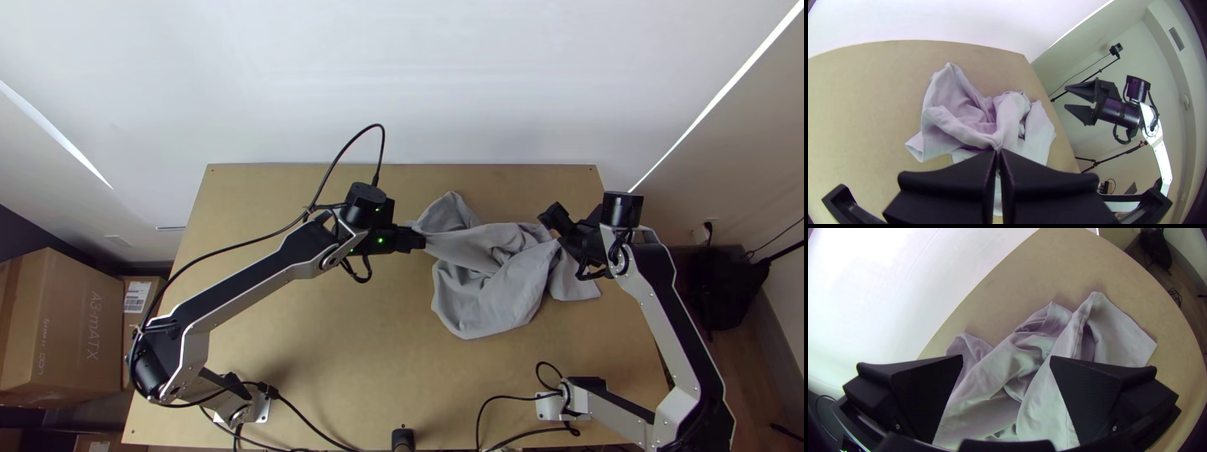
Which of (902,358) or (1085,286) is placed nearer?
(1085,286)

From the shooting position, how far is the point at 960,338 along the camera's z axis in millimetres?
392

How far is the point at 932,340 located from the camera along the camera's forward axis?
1.702 ft

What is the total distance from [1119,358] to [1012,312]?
0.251 meters

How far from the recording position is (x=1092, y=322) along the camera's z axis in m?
0.215

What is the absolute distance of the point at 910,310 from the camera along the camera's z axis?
0.414 m

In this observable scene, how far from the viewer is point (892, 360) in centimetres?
52.6

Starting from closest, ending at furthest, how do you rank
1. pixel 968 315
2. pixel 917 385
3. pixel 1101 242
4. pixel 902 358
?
pixel 917 385 → pixel 1101 242 → pixel 968 315 → pixel 902 358

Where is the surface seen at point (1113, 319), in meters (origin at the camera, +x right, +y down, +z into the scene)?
(0.190, -0.005, 0.204)

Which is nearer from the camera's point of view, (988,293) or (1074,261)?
(1074,261)

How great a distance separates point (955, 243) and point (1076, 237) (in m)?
0.325

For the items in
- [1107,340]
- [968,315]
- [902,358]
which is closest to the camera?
[1107,340]

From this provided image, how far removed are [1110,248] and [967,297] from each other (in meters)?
0.439

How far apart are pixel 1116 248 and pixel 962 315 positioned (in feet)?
1.568

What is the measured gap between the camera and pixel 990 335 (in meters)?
0.356

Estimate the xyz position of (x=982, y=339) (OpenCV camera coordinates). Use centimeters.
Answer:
(-6.2, 4.3, 36.6)

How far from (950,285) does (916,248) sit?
0.566 feet

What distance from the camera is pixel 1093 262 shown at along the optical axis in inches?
9.88

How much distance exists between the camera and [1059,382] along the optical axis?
89mm

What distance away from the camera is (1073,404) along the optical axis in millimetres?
69

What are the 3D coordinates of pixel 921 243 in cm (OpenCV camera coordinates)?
(-22.8, -21.2, 29.0)

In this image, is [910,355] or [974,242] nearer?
[974,242]

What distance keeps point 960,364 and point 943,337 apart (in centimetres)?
43.1
